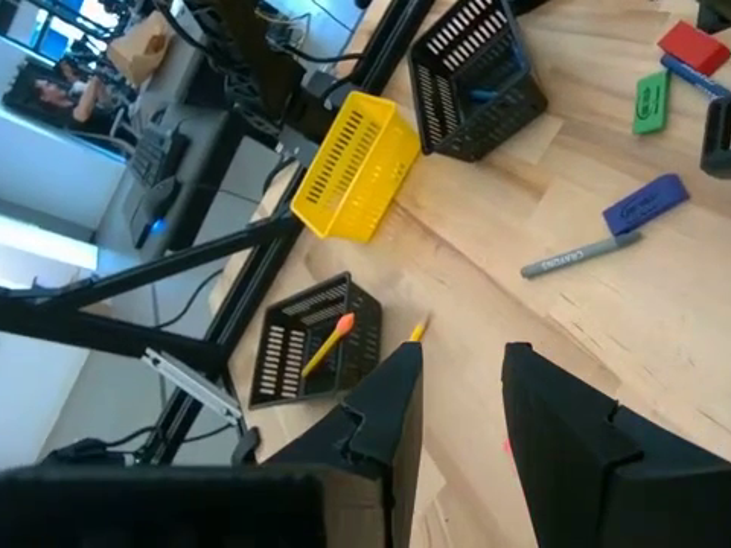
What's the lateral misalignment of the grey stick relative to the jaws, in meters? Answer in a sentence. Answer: The sideways correction needed to align the end effector with the grey stick is 0.121 metres right.
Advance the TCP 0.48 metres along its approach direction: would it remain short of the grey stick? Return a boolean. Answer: False
